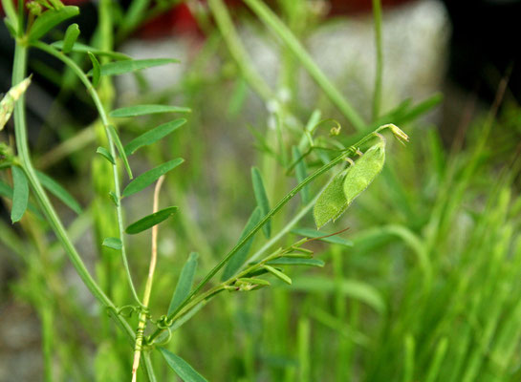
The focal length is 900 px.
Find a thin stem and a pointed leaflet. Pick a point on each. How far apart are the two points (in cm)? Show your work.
Thin stem: pixel (41, 192), depth ≈ 12.4 cm
Pointed leaflet: pixel (133, 65), depth ≈ 13.6 cm
Difference in the image plane ≈ 2.2 cm
Depth difference = 13.6 − 12.4 = 1.2 cm
Distance = √(difference in the image plane² + depth difference²) = √(2.2² + 1.2²) = 2.5 cm
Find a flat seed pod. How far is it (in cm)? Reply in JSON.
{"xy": [364, 171], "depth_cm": 10.6}
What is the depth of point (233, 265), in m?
0.135
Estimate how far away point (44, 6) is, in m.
0.132
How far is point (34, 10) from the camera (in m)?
0.131
